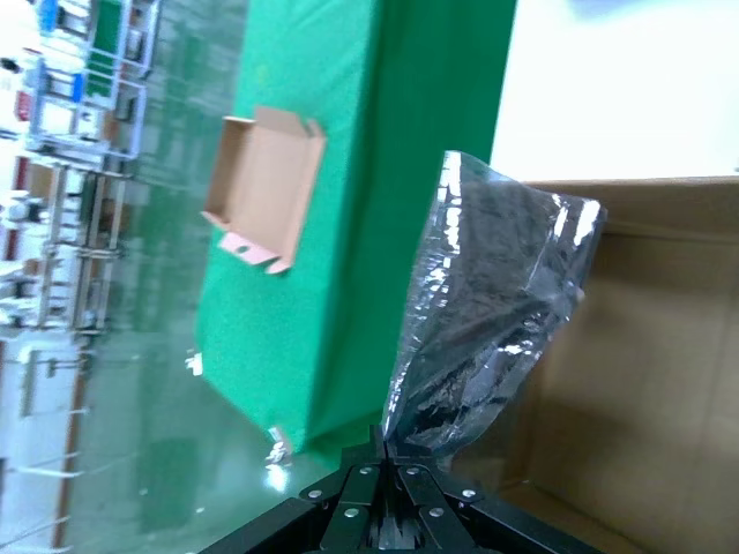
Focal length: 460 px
Query: I want to know how far the spot at (152,404) is from the camera. (in meters)
Result: Depth: 4.67 metres.
Query: I want to know how far the box wall near (647,382) is from the camera. (in meters)
Result: Depth: 0.35 metres.
Query: I want to know how far the spot at (321,388) is from the camera. (in meters)
Result: Depth: 0.76 metres.
Query: I want to know how far the spot at (361,225) is from the camera. (in meters)
Result: Depth: 0.77 metres.
